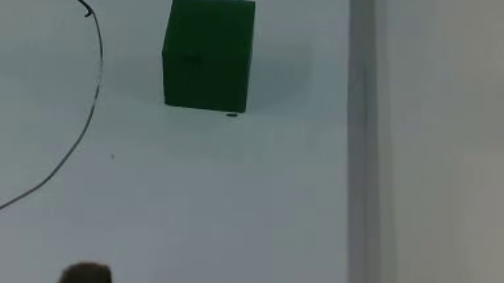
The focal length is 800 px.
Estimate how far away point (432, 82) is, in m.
0.493
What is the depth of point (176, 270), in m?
0.418
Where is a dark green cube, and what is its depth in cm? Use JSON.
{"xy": [207, 50], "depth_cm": 45.1}
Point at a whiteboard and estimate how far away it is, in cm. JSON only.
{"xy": [224, 221], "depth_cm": 43.5}
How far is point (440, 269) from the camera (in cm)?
41.0
